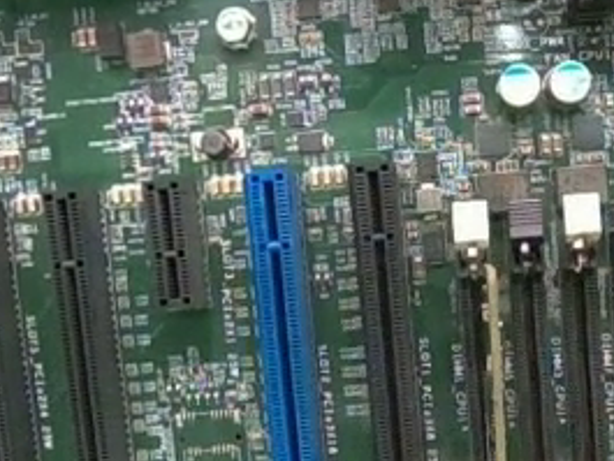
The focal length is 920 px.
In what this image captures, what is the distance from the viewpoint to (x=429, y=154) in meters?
0.18

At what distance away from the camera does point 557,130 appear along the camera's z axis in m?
0.18

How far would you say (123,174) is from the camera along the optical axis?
0.20 m

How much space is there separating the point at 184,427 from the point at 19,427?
3.4 cm

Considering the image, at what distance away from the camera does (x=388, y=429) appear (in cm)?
18.1

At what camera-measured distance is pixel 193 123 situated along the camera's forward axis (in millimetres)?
195

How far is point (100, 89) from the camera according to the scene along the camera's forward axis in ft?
0.65

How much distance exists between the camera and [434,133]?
186mm

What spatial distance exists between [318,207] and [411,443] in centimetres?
5.2

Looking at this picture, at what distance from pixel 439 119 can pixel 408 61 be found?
0.042 feet

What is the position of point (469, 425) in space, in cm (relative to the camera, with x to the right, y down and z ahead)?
(3.3, 4.0, 18.2)

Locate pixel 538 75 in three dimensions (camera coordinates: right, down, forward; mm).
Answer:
(46, -31, 182)

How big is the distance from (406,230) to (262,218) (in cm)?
2.9

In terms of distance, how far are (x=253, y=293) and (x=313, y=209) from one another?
0.069 feet

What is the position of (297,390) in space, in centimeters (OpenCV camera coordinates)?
(-0.2, 3.2, 18.2)

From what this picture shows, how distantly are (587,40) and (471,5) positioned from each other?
0.02m

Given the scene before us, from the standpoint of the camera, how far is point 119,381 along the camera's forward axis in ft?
0.64

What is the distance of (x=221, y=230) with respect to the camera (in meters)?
0.19
